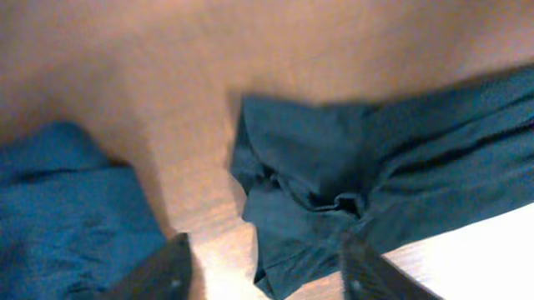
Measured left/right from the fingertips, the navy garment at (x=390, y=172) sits 137 mm to the right.
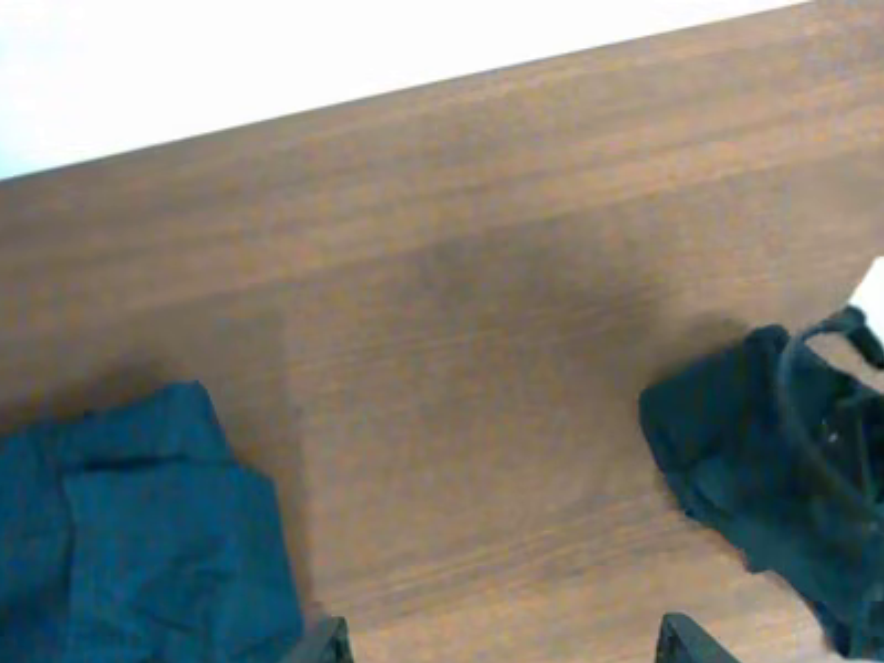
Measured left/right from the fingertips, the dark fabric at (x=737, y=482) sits 151 mm to the right.
